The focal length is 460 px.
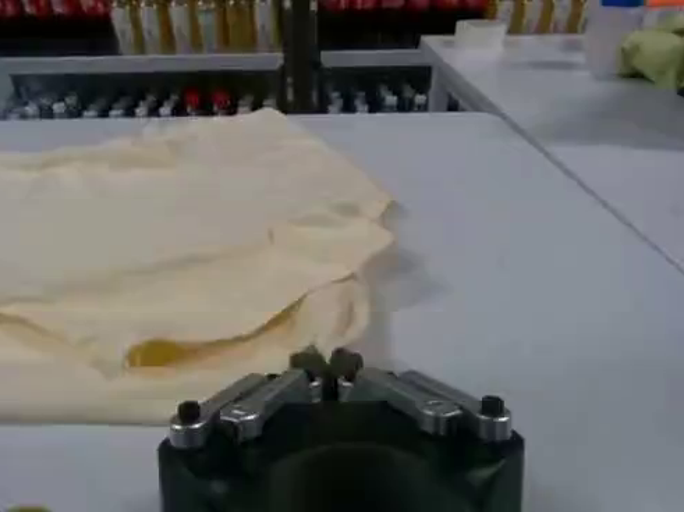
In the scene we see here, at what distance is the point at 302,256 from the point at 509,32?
122.3 centimetres

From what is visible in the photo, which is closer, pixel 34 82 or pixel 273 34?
pixel 273 34

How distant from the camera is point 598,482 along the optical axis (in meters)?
0.185

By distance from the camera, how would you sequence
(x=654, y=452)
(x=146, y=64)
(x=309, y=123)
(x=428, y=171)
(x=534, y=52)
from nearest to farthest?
1. (x=654, y=452)
2. (x=428, y=171)
3. (x=309, y=123)
4. (x=534, y=52)
5. (x=146, y=64)

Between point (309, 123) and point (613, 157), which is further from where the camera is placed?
point (309, 123)

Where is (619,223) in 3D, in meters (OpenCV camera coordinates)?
(0.210, -0.025, 0.361)

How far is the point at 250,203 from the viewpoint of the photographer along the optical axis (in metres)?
0.368

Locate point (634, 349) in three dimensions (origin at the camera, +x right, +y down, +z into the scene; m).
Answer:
(0.153, 0.049, 0.248)

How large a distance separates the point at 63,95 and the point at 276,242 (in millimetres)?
1392

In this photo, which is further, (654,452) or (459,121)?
(459,121)

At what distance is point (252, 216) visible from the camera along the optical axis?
1.146 ft

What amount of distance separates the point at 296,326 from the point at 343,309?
2.7 cm

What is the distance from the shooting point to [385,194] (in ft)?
1.265

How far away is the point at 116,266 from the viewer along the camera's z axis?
11.44 inches

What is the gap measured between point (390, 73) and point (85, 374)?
140.6cm

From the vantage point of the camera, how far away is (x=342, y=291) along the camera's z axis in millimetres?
259

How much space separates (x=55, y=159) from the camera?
43.2cm

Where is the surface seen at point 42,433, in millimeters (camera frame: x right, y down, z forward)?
(-131, 77, 190)

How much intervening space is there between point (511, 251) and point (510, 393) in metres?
0.129

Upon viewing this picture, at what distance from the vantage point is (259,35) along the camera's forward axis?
120.5cm

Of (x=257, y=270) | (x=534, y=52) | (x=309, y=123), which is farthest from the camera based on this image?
(x=534, y=52)

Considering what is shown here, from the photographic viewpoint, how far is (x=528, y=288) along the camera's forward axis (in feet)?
0.950

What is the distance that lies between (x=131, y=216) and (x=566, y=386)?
1.029 feet
